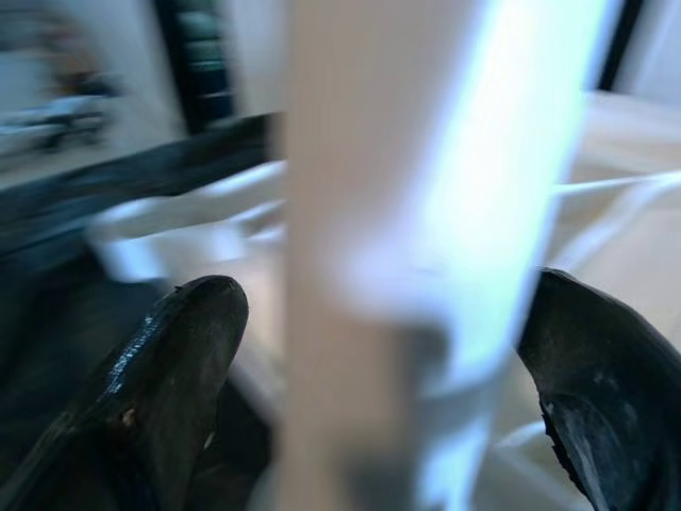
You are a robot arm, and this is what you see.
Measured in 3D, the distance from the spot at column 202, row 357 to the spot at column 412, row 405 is 0.039 metres.
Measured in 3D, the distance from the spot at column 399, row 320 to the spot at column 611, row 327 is 0.035 metres.
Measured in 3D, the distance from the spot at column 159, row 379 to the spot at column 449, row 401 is 0.050 metres.
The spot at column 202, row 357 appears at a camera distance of 0.078 metres.
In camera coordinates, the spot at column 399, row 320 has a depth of 0.081 metres.
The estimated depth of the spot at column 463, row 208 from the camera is 0.071 metres.
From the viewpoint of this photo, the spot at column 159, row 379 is 0.063 metres away.
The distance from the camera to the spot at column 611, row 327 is 0.071 metres.
